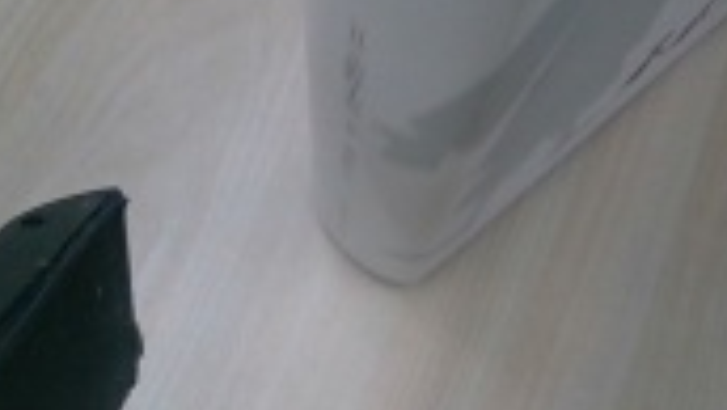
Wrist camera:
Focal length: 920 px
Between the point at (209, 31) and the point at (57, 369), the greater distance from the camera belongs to the point at (209, 31).
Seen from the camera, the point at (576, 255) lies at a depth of 0.24 m.
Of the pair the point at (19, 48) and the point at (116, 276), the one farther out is the point at (19, 48).
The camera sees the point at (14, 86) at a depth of 0.25 m.
